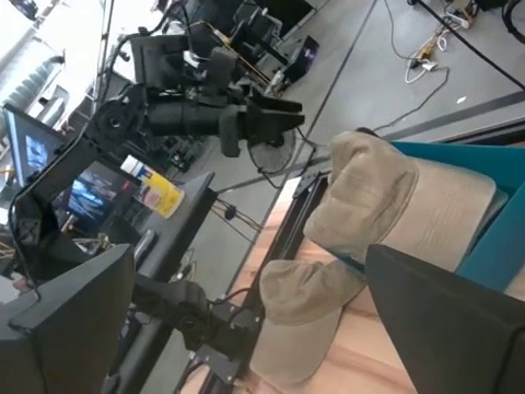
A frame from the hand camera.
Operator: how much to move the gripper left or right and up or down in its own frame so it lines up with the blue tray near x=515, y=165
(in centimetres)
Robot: right by 28.4 centimetres, down by 3.6 centimetres
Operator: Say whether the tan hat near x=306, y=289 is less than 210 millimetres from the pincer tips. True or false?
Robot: false
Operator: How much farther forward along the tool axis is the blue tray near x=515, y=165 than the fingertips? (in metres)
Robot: 0.244 metres
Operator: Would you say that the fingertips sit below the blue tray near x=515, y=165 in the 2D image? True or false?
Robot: true
